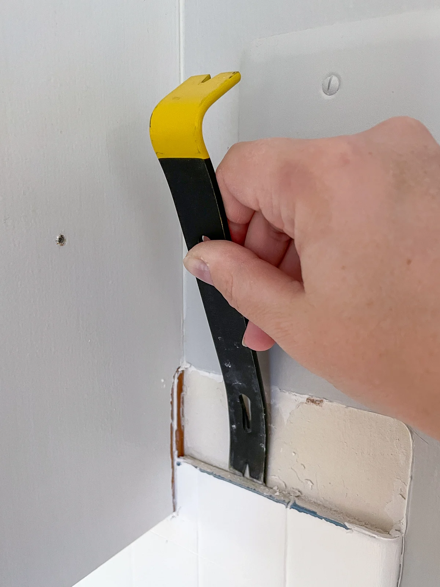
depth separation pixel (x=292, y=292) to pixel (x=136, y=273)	93mm.
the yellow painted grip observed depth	298mm.
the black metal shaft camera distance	349mm.
